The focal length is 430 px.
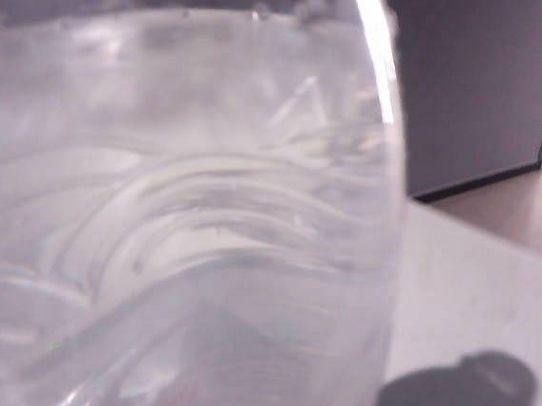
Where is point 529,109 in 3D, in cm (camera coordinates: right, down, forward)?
(106.4, -38.6, 179.9)

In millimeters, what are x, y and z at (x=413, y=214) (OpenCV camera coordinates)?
(126, 10, 386)

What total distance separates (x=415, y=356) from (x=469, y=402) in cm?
3.6

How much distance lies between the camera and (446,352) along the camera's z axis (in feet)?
0.834

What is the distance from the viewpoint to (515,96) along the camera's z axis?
1.729 m

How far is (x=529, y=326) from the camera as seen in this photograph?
0.269 m

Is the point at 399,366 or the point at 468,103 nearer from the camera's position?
the point at 399,366

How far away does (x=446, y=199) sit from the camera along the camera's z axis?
72.81 inches

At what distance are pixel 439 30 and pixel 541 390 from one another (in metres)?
1.435

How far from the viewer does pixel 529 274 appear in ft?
1.023

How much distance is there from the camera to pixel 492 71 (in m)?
1.615

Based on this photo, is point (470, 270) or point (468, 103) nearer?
point (470, 270)

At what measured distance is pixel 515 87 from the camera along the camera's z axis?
5.599ft

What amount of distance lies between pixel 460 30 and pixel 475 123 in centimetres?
38.9

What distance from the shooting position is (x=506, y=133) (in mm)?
1804

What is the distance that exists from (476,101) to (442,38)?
33.1cm

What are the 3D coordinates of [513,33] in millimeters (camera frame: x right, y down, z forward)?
(883, -616, 1577)

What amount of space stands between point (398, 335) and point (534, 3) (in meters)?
1.752

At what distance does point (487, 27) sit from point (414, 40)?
0.318 meters

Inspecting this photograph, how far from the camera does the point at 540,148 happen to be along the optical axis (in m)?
1.946
